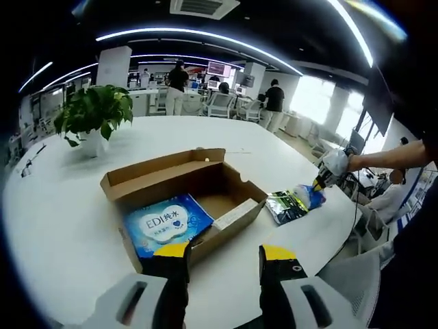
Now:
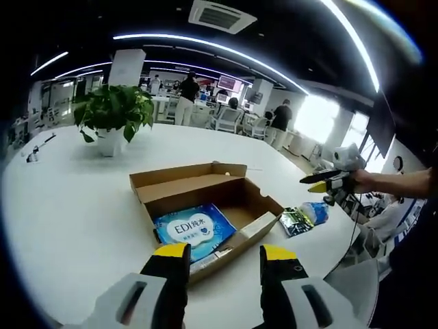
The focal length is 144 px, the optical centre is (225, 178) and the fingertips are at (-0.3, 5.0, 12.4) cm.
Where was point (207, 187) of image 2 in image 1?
[179, 176]
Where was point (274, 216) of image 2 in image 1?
[256, 202]
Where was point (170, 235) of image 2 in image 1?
[142, 231]
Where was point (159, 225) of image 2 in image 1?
[130, 221]
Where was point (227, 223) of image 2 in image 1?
[204, 214]
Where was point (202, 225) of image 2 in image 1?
[176, 217]
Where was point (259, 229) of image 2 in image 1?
[235, 218]
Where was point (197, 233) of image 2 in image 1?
[169, 226]
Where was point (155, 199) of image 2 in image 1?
[122, 195]
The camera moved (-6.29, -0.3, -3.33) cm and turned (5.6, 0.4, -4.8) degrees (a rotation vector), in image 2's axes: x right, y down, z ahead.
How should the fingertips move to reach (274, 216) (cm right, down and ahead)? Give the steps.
Same point in image 1: (256, 202)
Lens distortion: too large to triangulate
Depth by eye ≈ 34.8 cm
Right of the camera ≈ 12.6 cm
Down from the camera ≈ 9.7 cm
From the fingertips = (right, down, depth) − fingertips = (12.6, 9.7, 34.8) − (-0.3, 5.0, 12.4) = (12.9, 4.7, 22.4) cm
Would the fingertips close on that exact spot? no
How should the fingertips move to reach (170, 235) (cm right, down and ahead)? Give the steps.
Same point in image 1: (142, 231)
Lens distortion: too large to triangulate
Depth by eye ≈ 25.1 cm
Right of the camera ≈ -10.7 cm
Down from the camera ≈ 11.0 cm
From the fingertips = (right, down, depth) − fingertips = (-10.7, 11.0, 25.1) − (-0.3, 5.0, 12.4) = (-10.4, 6.0, 12.7) cm
Would the fingertips close on that exact spot? no
